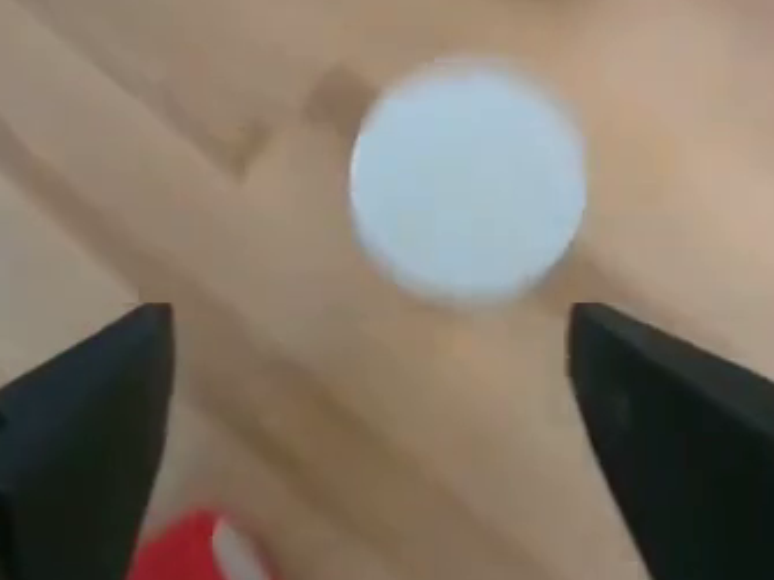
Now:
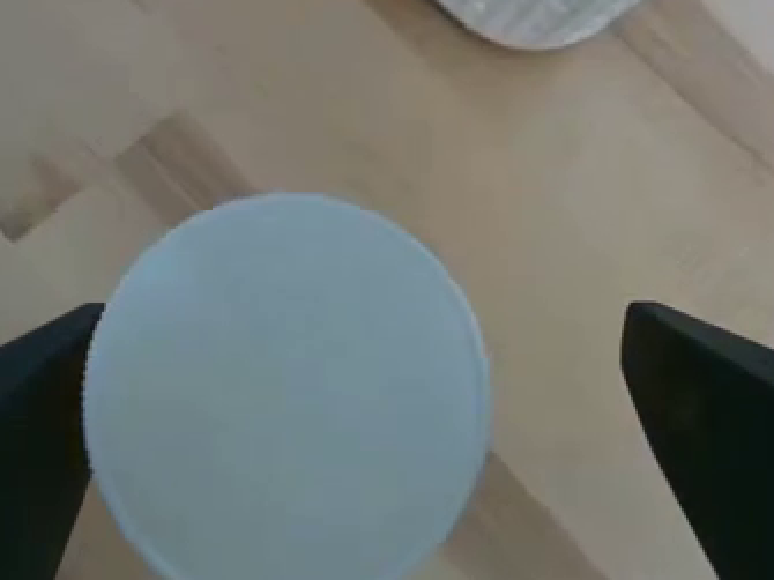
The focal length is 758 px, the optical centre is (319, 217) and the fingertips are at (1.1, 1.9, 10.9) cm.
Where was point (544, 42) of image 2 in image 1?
out of view
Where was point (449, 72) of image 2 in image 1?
[524, 12]
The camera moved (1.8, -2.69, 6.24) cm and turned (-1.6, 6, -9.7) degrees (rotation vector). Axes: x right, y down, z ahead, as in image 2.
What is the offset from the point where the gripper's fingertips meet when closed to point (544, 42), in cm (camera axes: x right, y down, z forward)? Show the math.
Match in image 1: out of view, so can't triangulate
Depth ≈ 15.2 cm
Right of the camera = (x − centre x) × depth / focal length = (544 − 319) × 15.2 / 758 = 4.5 cm
Down from the camera = (y − centre y) × depth / focal length = (42 − 217) × 15.2 / 758 = -3.5 cm
Offset = (right, down, depth) − fingertips = (4.5, -3.5, 15.2) − (1.1, 1.9, 10.9) = (3.4, -5.4, 4.3) cm
Between the fingers? no
